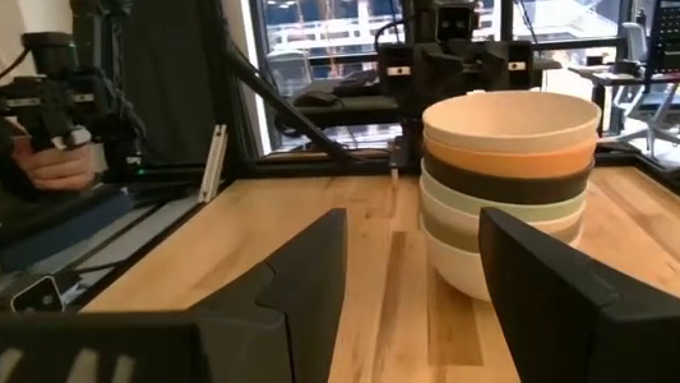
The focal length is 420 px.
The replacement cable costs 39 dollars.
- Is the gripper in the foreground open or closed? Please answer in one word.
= Open
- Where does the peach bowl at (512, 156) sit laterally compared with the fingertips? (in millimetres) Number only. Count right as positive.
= 82
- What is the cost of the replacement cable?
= 39 dollars
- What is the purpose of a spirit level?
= A spirit level is used to check whether a surface is horizontal or vertical.
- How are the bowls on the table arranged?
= The bowls are nested together in a single upright stack.
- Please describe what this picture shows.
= The picture shows a stack of differently coloured bowls on a wooden tabletop, seen between the black jaws of a gripper, with other equipment and large windows in the background.
